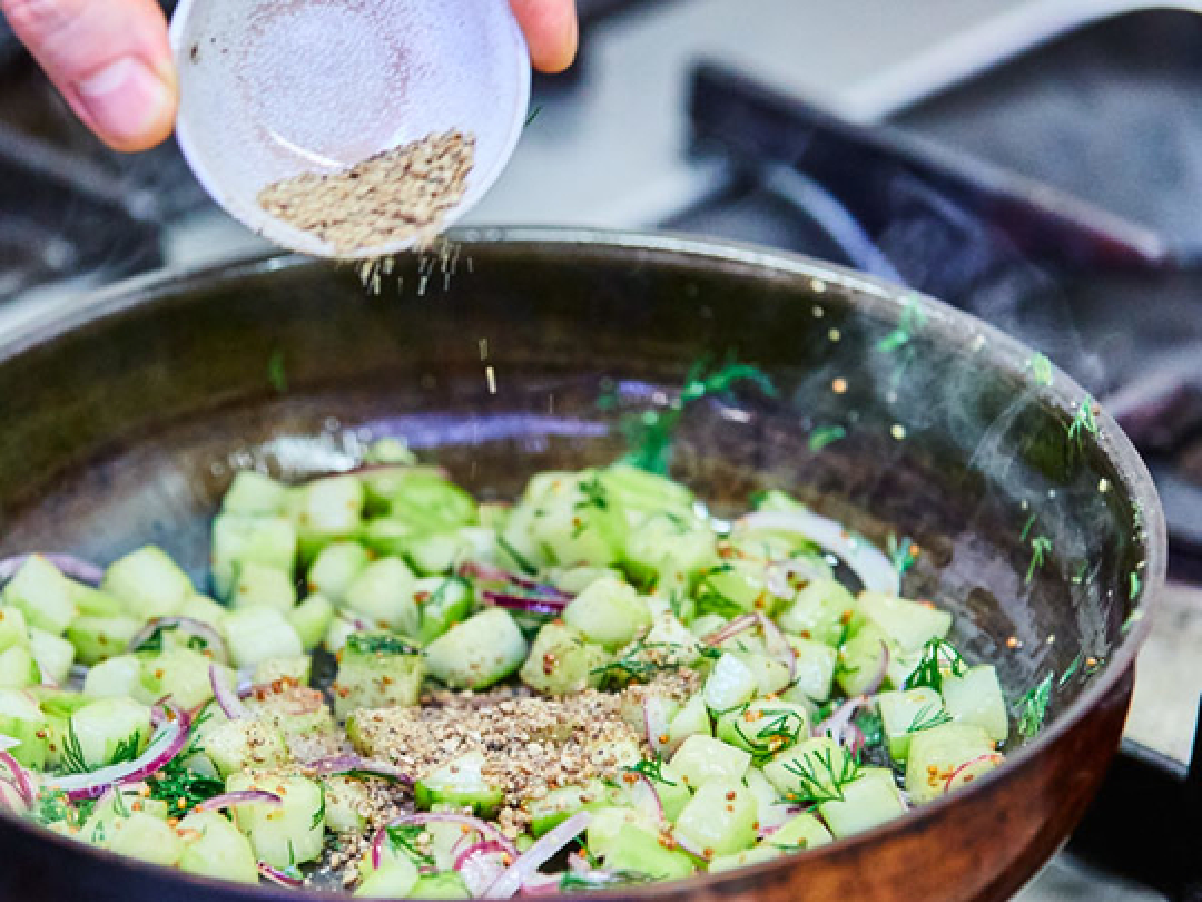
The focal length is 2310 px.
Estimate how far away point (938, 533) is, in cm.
47.0
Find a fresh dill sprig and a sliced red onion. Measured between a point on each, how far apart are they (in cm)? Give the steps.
Fresh dill sprig: pixel (666, 419), depth: about 50.8 cm
Sliced red onion: pixel (833, 544), depth: about 47.5 cm
Gap in the image plane: about 4.2 cm
Depth gap = 50.8 - 47.5 = 3.3 cm
Straight-line distance = sqrt(gap in the image plane^2 + depth gap^2) = sqrt(4.2^2 + 3.3^2) = 5.3 cm
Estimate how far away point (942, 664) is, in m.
0.437
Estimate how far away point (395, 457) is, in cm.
50.4
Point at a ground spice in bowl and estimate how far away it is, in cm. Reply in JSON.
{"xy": [379, 194], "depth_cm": 43.5}
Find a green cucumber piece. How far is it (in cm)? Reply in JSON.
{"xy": [477, 651], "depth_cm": 44.6}
